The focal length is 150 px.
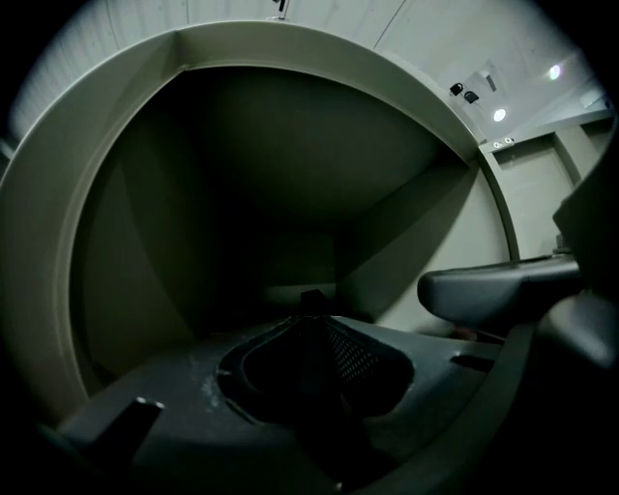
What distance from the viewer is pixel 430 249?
0.532ft

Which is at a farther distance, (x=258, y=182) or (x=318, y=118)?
(x=258, y=182)

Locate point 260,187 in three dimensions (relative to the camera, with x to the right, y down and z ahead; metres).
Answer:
(-0.078, -0.093, 0.212)

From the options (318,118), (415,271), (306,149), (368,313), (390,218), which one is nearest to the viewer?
(318,118)

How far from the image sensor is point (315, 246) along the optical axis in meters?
0.438

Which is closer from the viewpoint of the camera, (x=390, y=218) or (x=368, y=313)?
(x=390, y=218)

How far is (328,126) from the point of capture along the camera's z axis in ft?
0.395

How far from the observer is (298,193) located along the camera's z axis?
0.236 metres

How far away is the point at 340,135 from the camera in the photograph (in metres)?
0.131

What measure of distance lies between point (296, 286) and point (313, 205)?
23.1cm

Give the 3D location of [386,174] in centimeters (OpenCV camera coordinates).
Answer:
(10.9, -10.4, 18.5)

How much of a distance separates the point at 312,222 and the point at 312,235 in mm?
89

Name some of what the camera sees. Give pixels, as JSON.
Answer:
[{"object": "umbrella", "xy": [311, 299]}]

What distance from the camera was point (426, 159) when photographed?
0.478 feet

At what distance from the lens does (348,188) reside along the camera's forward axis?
0.222 m

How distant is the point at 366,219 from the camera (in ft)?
1.002

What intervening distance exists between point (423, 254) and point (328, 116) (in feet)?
0.666

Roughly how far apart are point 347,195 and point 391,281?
0.168 metres
